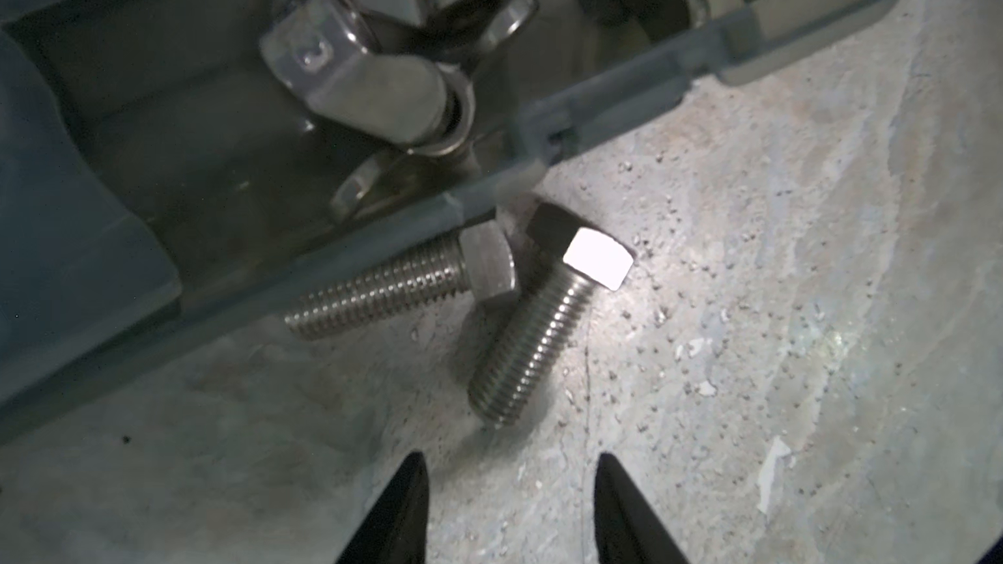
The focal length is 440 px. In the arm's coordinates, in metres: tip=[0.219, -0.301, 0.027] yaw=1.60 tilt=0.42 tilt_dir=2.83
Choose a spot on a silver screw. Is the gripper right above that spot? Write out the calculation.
Silver screw: pixel (591, 264)
Spot straight below the gripper: (493, 423)
Gap right in the picture ≈ 0.017 m
Gap up in the picture ≈ 0.044 m
Picture right, in the arm's axes = (cos(yaw), sin(yaw)) = (cos(1.60), sin(1.60)) = (-0.029, 1.000)
Picture up, in the arm's axes = (-sin(yaw), cos(yaw)) = (-1.000, -0.029)
Move = gap right · picture right + gap up · picture up = 0.017 · (-0.029, 1.000) + 0.044 · (-1.000, -0.029) = (-0.044, 0.016) m
Target = tip + move = (0.219, -0.301) + (-0.044, 0.016) = (0.175, -0.285) m
Distance to move = √((-0.044)² + 0.016²) = 0.047 m
Lined up (within 0.02 m)? 0.047 ≥ 0.02, so no
